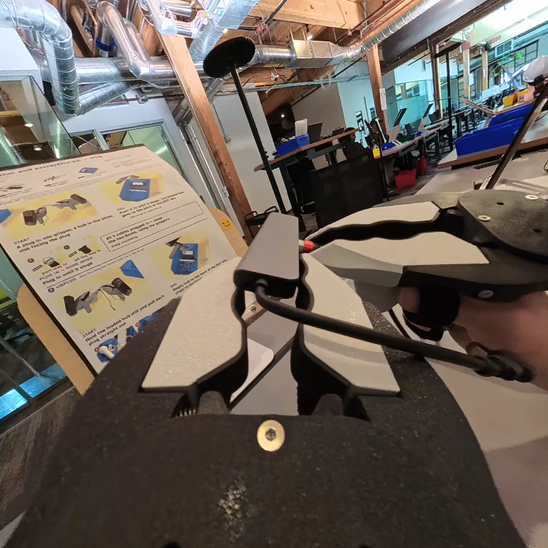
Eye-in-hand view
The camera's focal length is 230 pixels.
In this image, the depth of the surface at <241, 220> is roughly 10.4 feet.
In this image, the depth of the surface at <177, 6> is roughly 7.5 feet.
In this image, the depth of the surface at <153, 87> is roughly 11.0 feet.
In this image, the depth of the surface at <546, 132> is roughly 4.2 feet.
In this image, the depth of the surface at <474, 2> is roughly 12.8 feet.
